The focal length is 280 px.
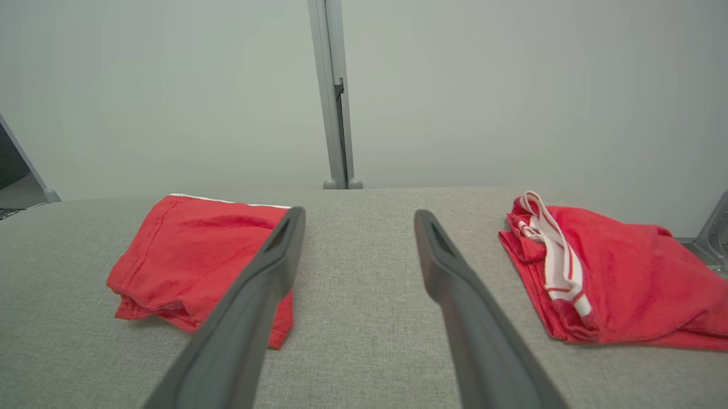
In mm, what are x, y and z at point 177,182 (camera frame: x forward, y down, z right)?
(817, -55, -546)

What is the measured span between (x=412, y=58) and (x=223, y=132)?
50.0 centimetres

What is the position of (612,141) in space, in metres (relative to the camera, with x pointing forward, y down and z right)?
(0.637, -0.141, 0.594)

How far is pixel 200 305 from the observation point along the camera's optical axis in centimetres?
20.3

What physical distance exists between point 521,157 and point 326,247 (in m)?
0.59

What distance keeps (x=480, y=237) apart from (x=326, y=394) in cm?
23.0

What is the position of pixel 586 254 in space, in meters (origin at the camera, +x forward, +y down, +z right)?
(0.248, 0.049, 0.205)

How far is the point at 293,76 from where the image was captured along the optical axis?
2.083 feet

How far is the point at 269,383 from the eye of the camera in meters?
0.20

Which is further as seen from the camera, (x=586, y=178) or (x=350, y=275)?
(x=586, y=178)

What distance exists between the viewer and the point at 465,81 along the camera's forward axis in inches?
23.86

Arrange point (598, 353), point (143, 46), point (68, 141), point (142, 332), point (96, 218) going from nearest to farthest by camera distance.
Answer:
point (598, 353), point (142, 332), point (96, 218), point (143, 46), point (68, 141)

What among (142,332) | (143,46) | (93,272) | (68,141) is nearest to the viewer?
(142,332)

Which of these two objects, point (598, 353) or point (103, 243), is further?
point (103, 243)

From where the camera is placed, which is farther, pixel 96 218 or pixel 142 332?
pixel 96 218

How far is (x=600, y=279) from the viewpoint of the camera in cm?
22.4

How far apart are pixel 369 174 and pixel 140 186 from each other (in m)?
0.71

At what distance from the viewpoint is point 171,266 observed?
24.1 centimetres

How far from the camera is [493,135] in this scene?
0.66 metres

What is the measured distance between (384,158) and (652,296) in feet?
1.85

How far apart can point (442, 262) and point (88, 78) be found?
0.99 m

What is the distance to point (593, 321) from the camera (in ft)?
0.63

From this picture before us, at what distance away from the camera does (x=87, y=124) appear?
2.442ft
